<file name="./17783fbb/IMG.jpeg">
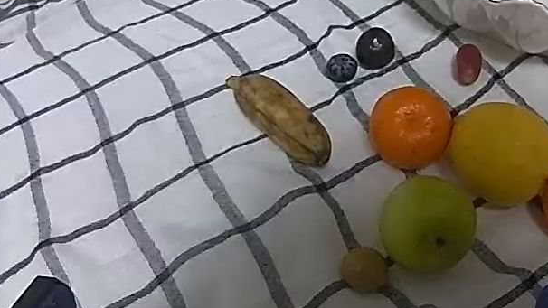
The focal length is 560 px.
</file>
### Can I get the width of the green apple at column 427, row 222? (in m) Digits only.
0.050

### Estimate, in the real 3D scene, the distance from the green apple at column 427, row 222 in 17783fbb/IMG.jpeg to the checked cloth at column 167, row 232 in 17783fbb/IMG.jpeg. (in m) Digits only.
0.145

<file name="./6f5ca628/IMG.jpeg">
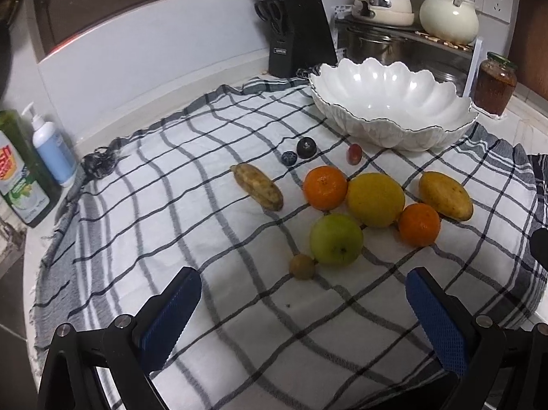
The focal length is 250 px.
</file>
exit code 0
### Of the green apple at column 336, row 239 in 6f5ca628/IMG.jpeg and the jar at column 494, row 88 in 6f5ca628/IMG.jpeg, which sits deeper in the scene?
jar

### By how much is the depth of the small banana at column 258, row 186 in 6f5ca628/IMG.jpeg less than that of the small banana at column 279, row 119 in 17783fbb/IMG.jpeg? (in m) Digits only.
0.058

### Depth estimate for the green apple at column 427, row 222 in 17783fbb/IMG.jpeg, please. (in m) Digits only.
0.258

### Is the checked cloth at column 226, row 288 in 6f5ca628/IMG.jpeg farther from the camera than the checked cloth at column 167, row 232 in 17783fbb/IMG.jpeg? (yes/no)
no

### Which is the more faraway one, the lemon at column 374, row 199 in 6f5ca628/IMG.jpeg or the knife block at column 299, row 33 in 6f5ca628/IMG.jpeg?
knife block

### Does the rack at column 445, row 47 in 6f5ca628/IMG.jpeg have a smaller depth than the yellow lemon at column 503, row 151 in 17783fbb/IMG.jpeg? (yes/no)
no

